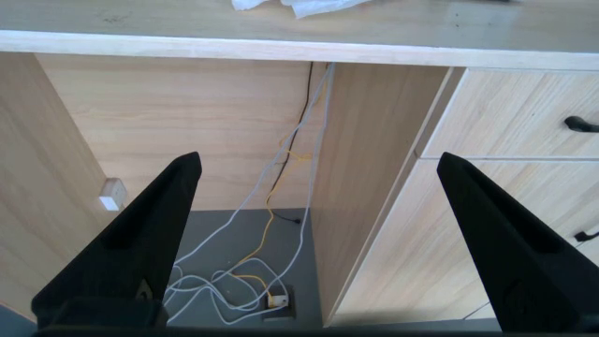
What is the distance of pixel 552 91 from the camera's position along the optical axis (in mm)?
351

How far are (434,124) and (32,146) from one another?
941 millimetres

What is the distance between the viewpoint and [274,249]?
4.025 feet

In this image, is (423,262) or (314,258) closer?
(423,262)

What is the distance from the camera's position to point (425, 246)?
620mm

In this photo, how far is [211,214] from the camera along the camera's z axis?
51.40 inches

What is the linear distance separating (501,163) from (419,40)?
24.2 centimetres

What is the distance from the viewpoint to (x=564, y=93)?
355 mm

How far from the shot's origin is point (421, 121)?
39.5 centimetres

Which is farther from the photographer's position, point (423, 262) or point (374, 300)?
point (374, 300)

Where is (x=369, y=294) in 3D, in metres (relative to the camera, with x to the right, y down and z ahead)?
(0.166, 0.296, 0.796)

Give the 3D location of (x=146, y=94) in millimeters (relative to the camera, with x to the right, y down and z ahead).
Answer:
(-459, -244, 895)

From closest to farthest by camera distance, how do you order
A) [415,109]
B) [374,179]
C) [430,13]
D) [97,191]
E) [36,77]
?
1. [430,13]
2. [415,109]
3. [374,179]
4. [36,77]
5. [97,191]

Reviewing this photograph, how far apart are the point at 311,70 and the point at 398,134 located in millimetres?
482

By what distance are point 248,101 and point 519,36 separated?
0.73 m

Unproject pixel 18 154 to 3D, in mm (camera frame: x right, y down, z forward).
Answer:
(-690, -57, 739)

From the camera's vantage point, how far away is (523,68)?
1.063ft

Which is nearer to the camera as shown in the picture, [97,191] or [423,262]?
[423,262]

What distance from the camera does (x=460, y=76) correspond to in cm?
32.7

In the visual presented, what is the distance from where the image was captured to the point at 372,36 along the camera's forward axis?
0.988 feet

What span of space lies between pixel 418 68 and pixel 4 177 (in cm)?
90.2

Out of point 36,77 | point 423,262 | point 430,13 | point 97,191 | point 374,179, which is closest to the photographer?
point 430,13

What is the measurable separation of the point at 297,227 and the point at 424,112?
96.2cm
